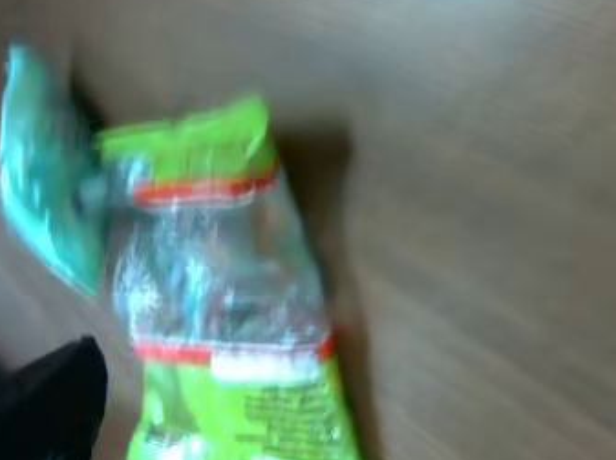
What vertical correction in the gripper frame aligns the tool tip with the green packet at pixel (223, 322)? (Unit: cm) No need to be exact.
9 down
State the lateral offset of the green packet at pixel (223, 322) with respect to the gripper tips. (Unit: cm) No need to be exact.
7 left
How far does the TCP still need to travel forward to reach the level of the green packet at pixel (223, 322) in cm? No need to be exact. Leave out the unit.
12
